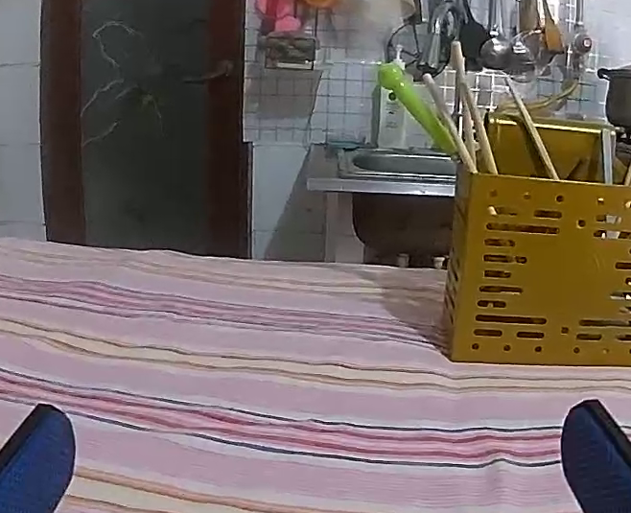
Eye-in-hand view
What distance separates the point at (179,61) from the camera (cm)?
about 160.7 cm
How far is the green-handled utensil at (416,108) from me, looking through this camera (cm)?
about 39.8 cm
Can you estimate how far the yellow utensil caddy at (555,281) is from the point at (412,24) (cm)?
about 128.9 cm
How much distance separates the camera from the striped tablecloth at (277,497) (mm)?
about 251 mm
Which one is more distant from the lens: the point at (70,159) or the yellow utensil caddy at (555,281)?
the point at (70,159)
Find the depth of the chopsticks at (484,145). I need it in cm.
about 37.7 cm
